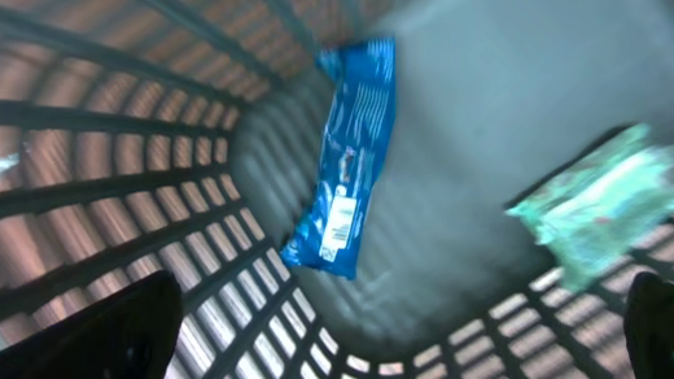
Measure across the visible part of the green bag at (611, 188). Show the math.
Real size ≈ 7.3 cm
Edges: (589, 154), (642, 237)
Size in pixels = √((642 − 589)² + (237 − 154)²) = 98 px
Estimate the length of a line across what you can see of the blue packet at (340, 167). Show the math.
Real size ≈ 17.3 cm
Edges: (321, 268), (365, 41)
Size in pixels = √((365 − 321)² + (268 − 41)²) = 231 px
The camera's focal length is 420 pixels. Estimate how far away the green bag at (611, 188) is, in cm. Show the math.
Distance = focal length × real size / size in pixels = 420 × 7.3 / 98 = 31.3 cm
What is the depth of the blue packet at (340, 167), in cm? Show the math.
Distance = focal length × real size / size in pixels = 420 × 17.3 / 231 = 31.5 cm
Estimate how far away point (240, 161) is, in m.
0.331
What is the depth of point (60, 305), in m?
0.161
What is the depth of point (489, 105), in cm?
33.8
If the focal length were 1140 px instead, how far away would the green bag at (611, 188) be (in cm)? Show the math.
Distance = focal length × real size / size in pixels = 1140 × 7.3 / 98 = 84.9 cm
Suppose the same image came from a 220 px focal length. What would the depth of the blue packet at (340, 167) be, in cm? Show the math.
Distance = focal length × real size / size in pixels = 220 × 17.3 / 231 = 16.5 cm
